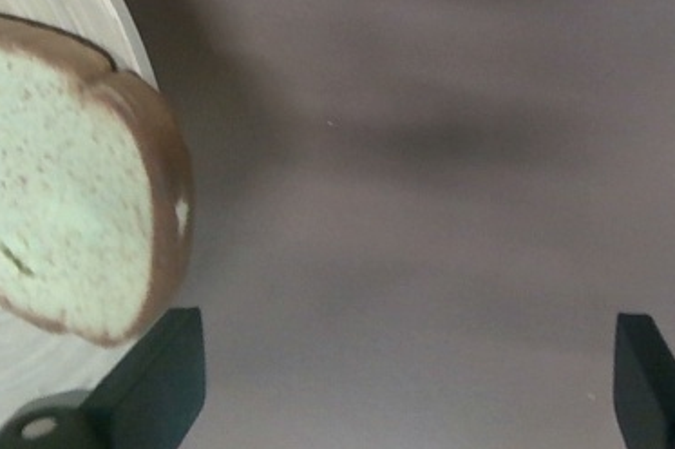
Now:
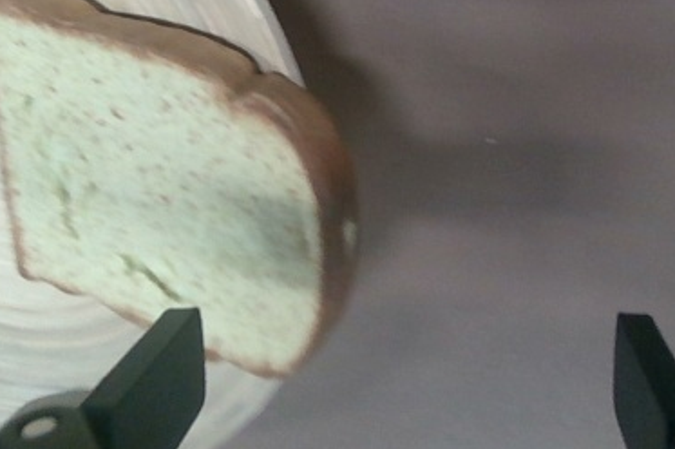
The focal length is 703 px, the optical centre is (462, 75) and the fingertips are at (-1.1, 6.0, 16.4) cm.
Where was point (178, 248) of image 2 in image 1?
[32, 226]
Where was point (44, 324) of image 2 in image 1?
out of view
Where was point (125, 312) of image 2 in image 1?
out of view
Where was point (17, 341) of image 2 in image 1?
out of view
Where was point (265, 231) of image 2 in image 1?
[107, 209]
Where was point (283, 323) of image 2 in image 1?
[120, 293]
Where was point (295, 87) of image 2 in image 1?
[141, 81]
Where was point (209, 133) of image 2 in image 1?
[62, 119]
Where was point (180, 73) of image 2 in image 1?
[39, 65]
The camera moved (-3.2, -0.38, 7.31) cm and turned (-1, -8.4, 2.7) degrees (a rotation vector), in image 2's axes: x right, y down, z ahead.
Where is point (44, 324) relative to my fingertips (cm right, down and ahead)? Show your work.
In image 1: out of view, so can't triangulate
Depth by eye ≈ 29.4 cm
Right of the camera ≈ -17.7 cm
Down from the camera ≈ 10.6 cm
Offset = (right, down, depth) - fingertips = (-17.7, 10.6, 29.4) - (-1.1, 6.0, 16.4) = (-16.6, 4.6, 13.0) cm
Between the fingers? no
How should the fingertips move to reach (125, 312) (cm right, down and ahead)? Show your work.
In image 1: out of view, so can't triangulate
Depth by eye ≈ 25.5 cm
Right of the camera = (x - centre x) · depth / focal length = (125 - 462) · 25.5 / 703 = -12.2 cm
Down from the camera = (y - centre y) · depth / focal length = (312 - 75) · 25.5 / 703 = 8.6 cm
Offset = (right, down, depth) - fingertips = (-12.2, 8.6, 25.5) - (-1.1, 6.0, 16.4) = (-11.1, 2.6, 9.1) cm
Between the fingers? no
